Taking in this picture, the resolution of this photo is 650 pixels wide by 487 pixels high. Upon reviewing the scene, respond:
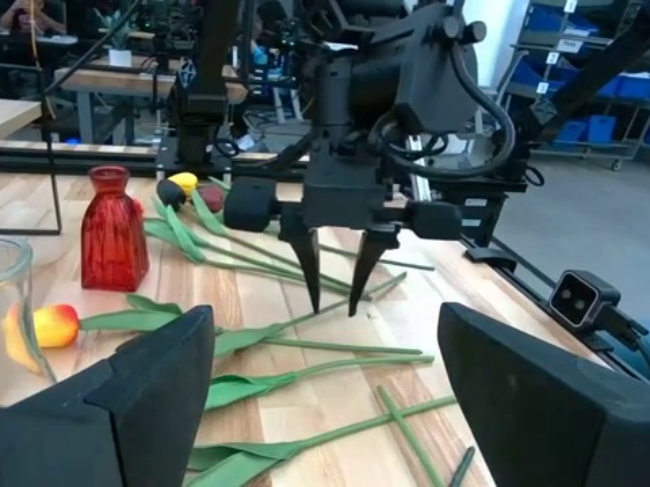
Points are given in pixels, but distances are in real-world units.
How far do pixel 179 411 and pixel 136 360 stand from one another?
0.01 m

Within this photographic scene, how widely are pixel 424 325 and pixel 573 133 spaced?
18.476 feet

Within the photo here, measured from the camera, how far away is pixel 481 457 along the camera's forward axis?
305mm

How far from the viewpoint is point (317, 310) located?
0.40m

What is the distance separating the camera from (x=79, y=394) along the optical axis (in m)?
0.06

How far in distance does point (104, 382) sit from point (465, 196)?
2.867ft

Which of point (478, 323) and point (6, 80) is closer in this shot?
point (478, 323)

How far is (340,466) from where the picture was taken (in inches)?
11.04

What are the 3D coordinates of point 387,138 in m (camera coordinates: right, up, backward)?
(0.044, 0.074, -0.313)

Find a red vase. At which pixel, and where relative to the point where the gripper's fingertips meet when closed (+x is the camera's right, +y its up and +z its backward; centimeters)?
[111,232], offset (-19.8, 3.1, -27.9)

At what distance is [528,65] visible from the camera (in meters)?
4.59

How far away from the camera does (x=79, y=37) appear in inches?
129.70

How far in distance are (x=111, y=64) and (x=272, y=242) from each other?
73.38 inches

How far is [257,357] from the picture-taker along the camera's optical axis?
357 mm

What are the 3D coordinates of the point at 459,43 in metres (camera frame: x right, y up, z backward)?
(0.086, 0.129, -0.289)

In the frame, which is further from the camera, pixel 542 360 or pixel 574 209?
pixel 574 209

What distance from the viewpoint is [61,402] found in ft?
0.19

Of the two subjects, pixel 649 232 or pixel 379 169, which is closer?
pixel 379 169
